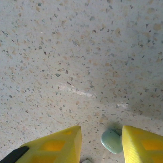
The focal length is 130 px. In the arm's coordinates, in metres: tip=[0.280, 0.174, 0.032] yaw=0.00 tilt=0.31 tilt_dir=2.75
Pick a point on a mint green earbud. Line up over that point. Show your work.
Mint green earbud: pixel (111, 141)
Where the gripper would land: (109, 114)
Offset right in the picture ≈ 0.005 m
Offset up in the picture ≈ -0.019 m
Picture right, in the arm's axes = (cos(yaw), sin(yaw)) = (cos(0.00), sin(0.00)) = (1.000, 0.000)
Picture up, in the arm's axes = (-sin(yaw), cos(yaw)) = (0.000, 1.000)
Move = offset right × picture right + offset up × picture up = 0.005 × (1.000, 0.000) + (-0.019) × (0.000, 1.000) = (0.005, -0.019) m
Goal = tip + move = (0.280, 0.174) + (0.005, -0.019) = (0.285, 0.155) m
Length of the move = √(0.005² + (-0.019)²) = 0.01965 m
Already lined up (within 0.02 m)? 0.01965 < 0.02, so yes
